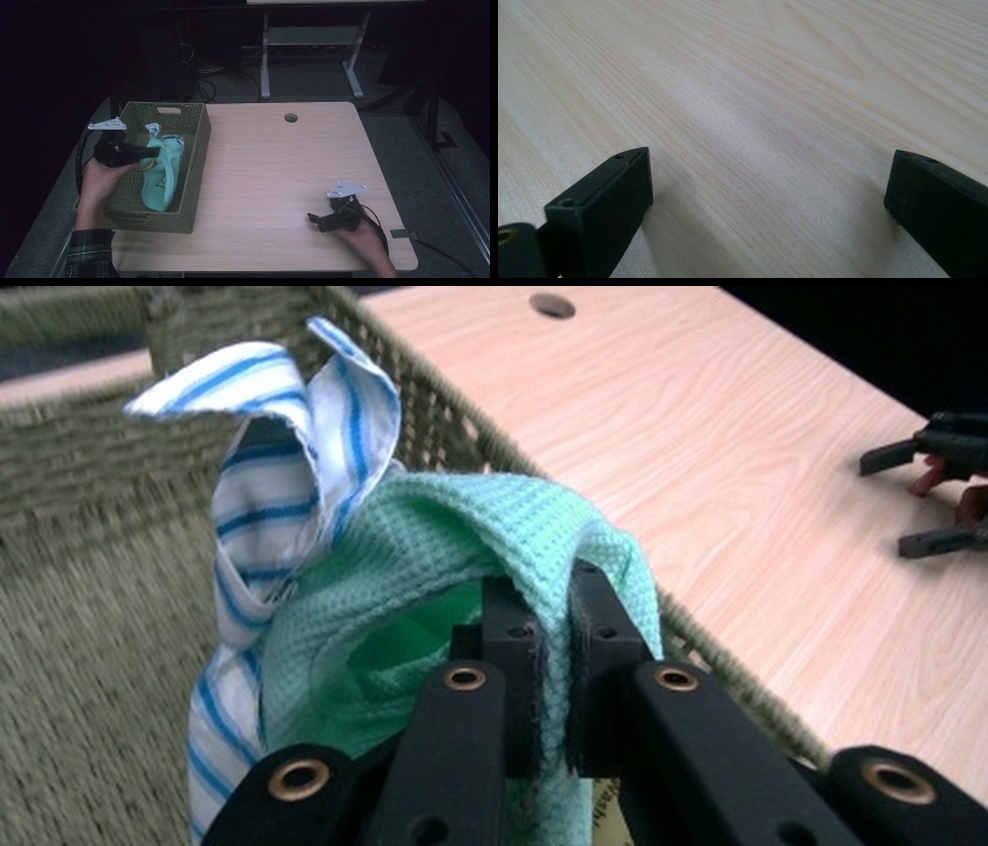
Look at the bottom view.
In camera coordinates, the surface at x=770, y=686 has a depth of 31.1 cm.
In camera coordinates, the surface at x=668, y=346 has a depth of 52.2 cm.
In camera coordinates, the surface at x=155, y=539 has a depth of 27.7 cm.
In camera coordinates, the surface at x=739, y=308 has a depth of 60.4 cm.
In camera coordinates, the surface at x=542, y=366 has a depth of 45.2 cm.
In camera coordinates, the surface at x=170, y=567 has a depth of 27.0 cm.
